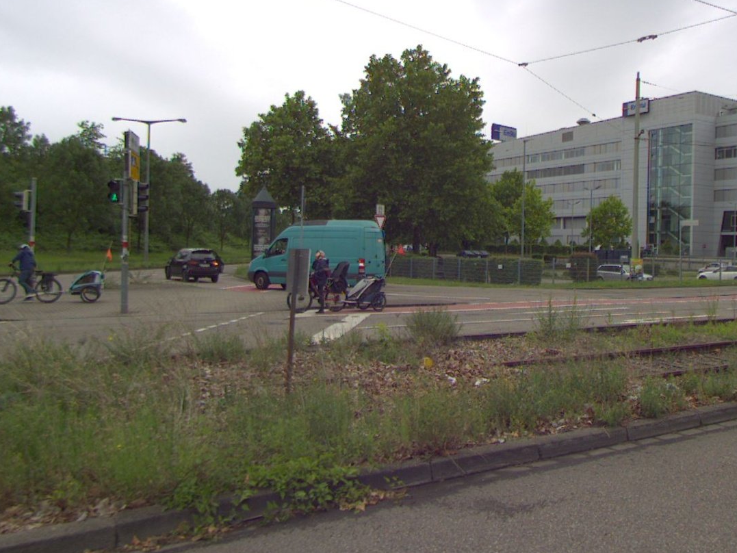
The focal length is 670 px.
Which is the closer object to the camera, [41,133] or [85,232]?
[41,133]

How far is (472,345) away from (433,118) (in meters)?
36.7

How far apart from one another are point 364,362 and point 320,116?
1773 inches

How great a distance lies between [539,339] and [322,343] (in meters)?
3.69

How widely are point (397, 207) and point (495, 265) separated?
14640 millimetres

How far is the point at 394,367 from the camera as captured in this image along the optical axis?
832 centimetres

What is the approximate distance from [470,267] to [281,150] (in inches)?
838

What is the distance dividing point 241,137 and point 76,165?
979 inches

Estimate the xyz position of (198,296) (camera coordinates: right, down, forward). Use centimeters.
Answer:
(-516, 57, 2094)

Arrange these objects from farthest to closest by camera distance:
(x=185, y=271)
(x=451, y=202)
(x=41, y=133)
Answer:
(x=41, y=133), (x=451, y=202), (x=185, y=271)

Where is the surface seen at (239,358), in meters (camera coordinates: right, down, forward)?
(-1.63, 1.01, 8.77)

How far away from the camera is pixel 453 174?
44.6 metres

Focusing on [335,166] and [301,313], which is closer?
[301,313]

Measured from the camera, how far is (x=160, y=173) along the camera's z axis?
77.5 metres

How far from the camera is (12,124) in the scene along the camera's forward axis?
63286 mm

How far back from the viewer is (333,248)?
26.5 metres

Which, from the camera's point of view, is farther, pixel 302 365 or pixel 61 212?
pixel 61 212

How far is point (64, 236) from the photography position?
71.4m

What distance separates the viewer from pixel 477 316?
15.5 metres

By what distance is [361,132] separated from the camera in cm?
4717

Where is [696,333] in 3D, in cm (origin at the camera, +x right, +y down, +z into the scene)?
(634, 106, 1272)

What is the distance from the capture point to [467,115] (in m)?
45.4

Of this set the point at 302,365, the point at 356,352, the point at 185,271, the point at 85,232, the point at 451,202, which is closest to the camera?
the point at 302,365
